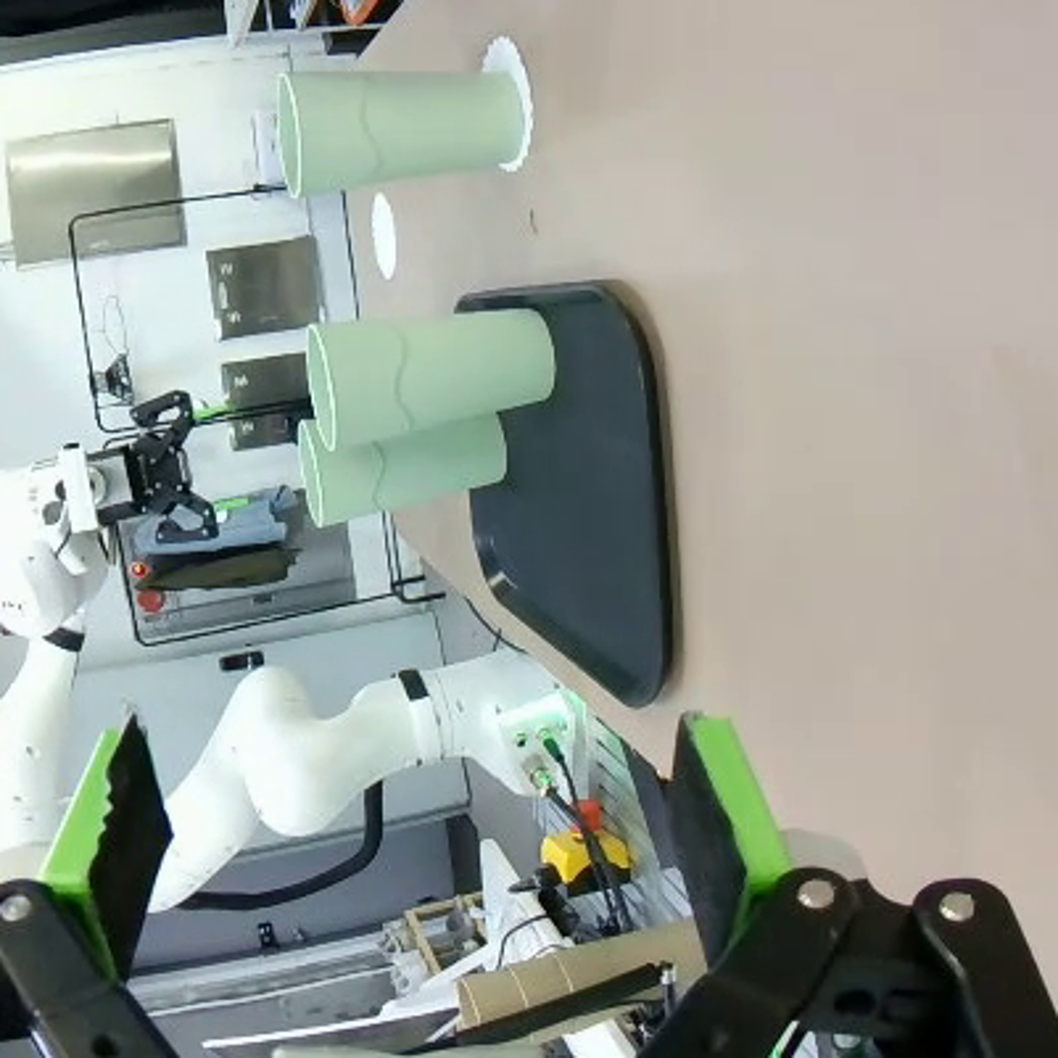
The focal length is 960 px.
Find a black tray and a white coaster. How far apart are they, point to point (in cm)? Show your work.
Black tray: pixel (568, 531), depth ≈ 66.2 cm
White coaster: pixel (505, 56), depth ≈ 62.1 cm
Offset in the image plane ≈ 33.4 cm
Depth offset = 66.2 - 62.1 = 4.1 cm
Distance = √(offset in the image plane² + depth offset²) = √(33.4² + 4.1²) = 33.7 cm
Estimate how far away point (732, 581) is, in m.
0.473
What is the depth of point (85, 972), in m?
0.083
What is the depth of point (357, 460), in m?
0.730
